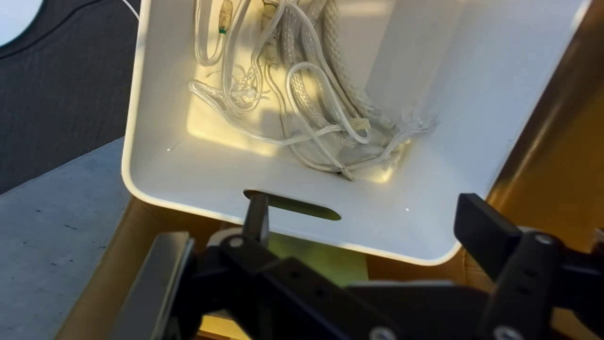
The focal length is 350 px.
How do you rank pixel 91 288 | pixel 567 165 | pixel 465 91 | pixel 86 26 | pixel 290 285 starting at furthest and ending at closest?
pixel 86 26
pixel 567 165
pixel 465 91
pixel 91 288
pixel 290 285

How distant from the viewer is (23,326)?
1.286 feet

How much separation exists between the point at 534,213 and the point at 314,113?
0.319 metres

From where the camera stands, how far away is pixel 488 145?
0.312m

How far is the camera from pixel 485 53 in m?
0.340

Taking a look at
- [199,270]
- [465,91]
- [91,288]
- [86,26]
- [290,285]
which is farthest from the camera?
[86,26]

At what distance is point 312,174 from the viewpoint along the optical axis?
1.386ft

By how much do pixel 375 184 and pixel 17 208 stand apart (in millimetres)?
563

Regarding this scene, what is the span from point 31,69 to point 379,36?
1.094 m

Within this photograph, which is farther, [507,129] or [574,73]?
[574,73]

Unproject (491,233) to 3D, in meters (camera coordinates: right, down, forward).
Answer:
(0.072, 0.024, 0.131)

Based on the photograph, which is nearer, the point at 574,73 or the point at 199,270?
the point at 199,270

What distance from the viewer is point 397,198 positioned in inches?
16.61

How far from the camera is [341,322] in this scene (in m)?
0.074

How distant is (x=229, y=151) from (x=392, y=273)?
0.240 meters

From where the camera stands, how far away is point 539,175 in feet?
1.438

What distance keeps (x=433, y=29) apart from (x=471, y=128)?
4.74 inches

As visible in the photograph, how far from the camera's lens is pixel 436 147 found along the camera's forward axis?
1.275 feet

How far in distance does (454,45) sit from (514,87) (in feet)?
0.352

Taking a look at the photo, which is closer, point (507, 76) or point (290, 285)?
point (290, 285)

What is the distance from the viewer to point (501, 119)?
30.3 centimetres

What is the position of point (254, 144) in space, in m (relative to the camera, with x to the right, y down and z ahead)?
(-0.057, -0.031, 0.419)

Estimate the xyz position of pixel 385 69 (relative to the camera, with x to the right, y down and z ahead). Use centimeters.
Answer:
(9.4, -11.3, 38.7)
